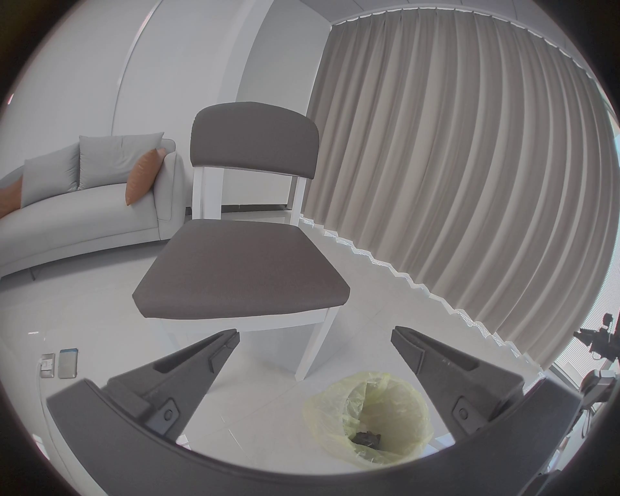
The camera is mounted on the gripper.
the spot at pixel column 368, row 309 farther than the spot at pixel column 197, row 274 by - 0.672 m
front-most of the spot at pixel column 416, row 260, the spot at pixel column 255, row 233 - The spot at pixel column 255, row 233
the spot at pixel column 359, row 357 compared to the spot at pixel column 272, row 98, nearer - The spot at pixel column 359, row 357
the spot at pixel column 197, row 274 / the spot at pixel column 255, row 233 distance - 0.229 m
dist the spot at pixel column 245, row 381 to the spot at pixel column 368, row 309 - 0.746 m
